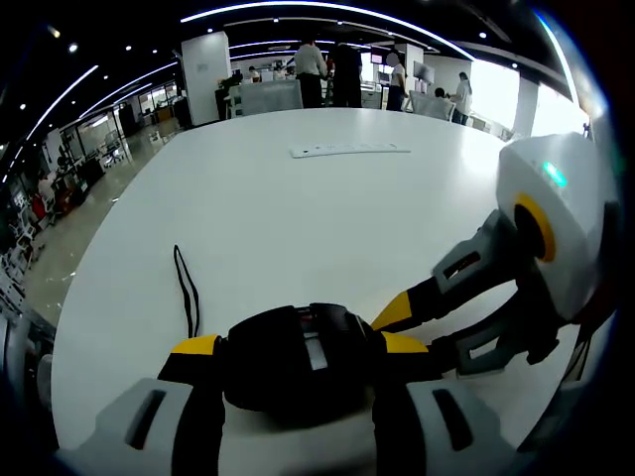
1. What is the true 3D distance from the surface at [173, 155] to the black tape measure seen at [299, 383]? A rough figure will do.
about 705 mm
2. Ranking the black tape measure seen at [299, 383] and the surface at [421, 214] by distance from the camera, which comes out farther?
the surface at [421, 214]
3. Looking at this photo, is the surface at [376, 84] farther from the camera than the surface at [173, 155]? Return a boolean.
true
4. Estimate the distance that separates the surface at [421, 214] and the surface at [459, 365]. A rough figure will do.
about 223 mm
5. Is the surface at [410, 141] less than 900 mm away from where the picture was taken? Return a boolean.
true
